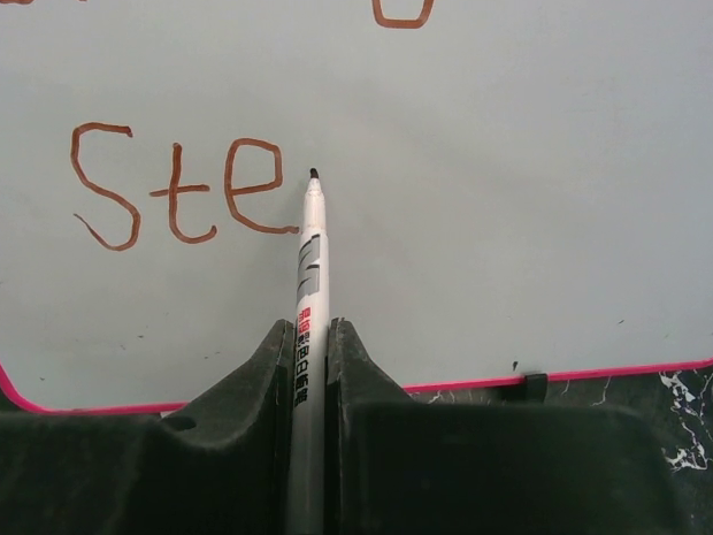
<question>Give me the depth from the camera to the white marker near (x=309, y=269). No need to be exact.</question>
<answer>0.16 m.</answer>
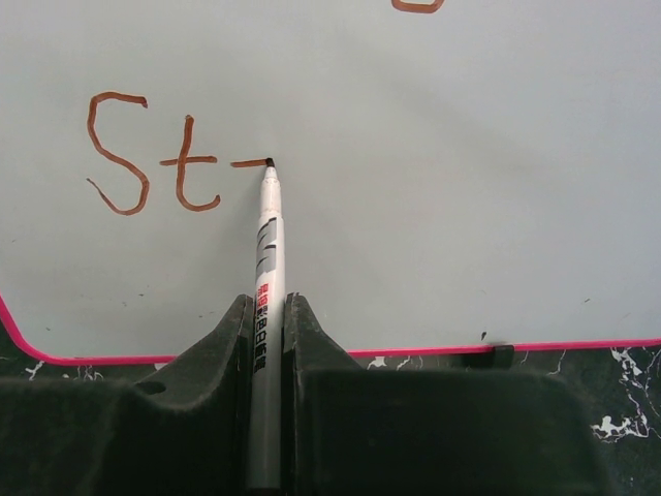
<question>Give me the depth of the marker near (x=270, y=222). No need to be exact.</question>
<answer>0.16 m.</answer>
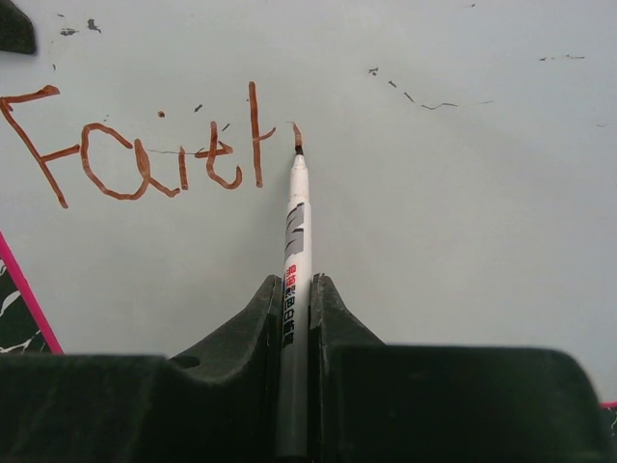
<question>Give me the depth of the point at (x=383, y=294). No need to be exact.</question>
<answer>0.24 m.</answer>
